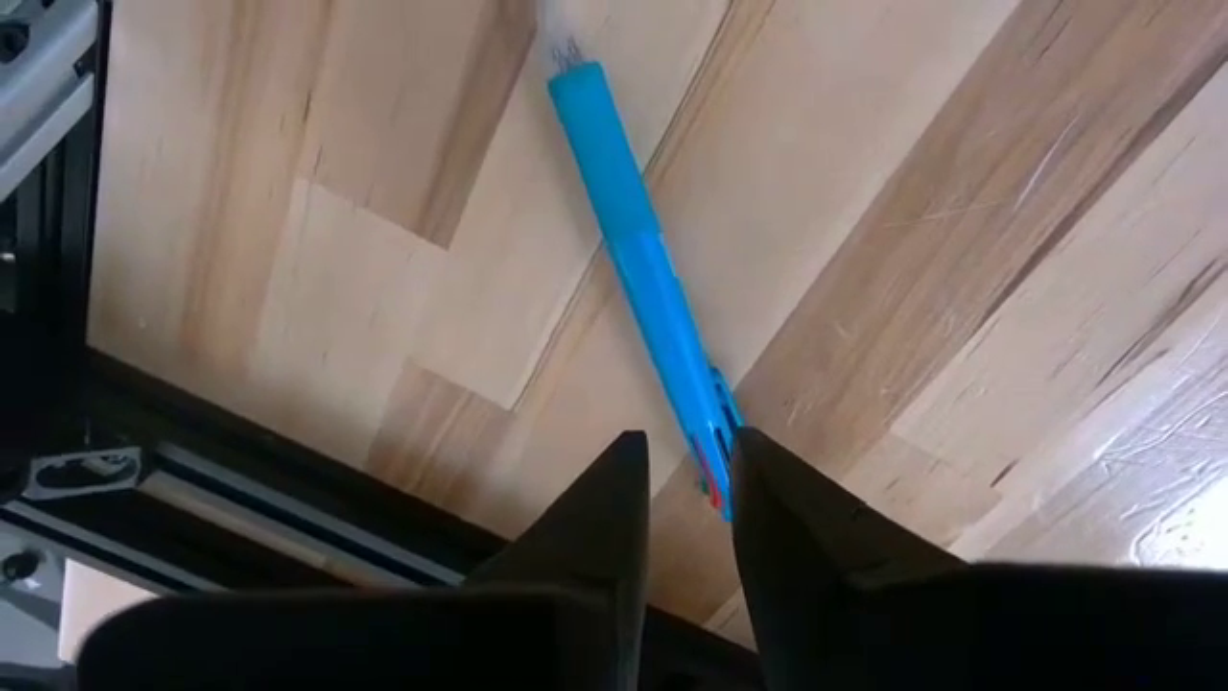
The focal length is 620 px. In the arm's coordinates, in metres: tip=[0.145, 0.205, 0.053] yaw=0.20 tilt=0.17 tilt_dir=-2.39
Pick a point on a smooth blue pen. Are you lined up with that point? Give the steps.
Smooth blue pen: at (639, 269)
Going straight down, the gripper lands at: (701, 323)
Offset right in the image: about -0.015 m
Offset up in the image: about 0.015 m
Image right, in the arm's axes = (cos(yaw), sin(yaw)) = (cos(0.20), sin(0.20)) = (0.980, 0.199)
Image up, in the arm's axes = (-sin(yaw), cos(yaw)) = (-0.199, 0.980)
Move = offset right * image right + offset up * image up = -0.015 * (0.980, 0.199) + 0.015 * (-0.199, 0.980) = (-0.018, 0.012) m
Goal = tip + move = (0.145, 0.205) + (-0.018, 0.012) = (0.127, 0.217) m
Length of the move = sqrt((-0.018)^2 + 0.012^2) = 0.022 m
Lined up (within 0.02 m)? 0.022 >= 0.02, so no
